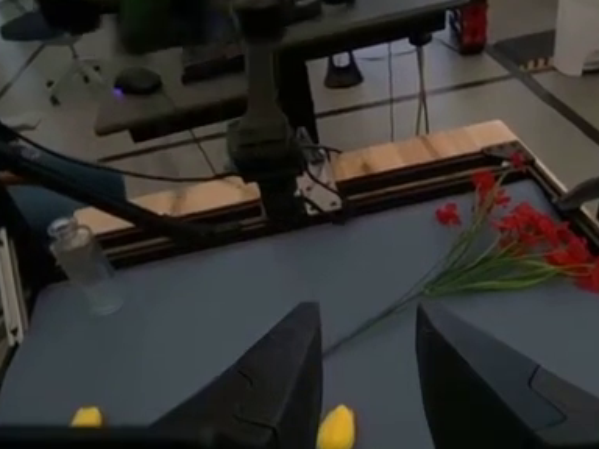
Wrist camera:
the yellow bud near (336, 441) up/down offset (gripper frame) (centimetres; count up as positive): -28.4
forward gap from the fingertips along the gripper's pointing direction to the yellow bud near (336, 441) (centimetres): 27.3
